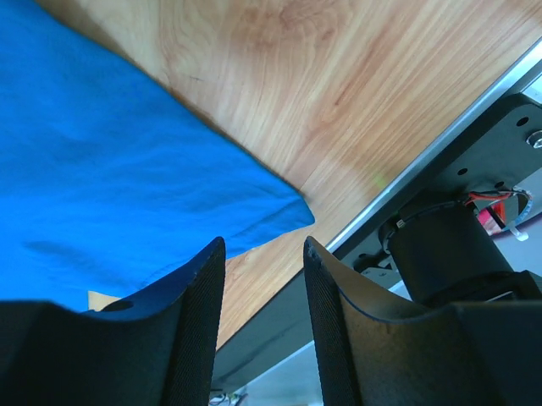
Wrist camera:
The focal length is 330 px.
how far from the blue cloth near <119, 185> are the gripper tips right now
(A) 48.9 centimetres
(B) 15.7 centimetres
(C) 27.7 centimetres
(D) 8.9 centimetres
D
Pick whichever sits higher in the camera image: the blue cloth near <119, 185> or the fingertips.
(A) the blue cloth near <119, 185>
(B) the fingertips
A
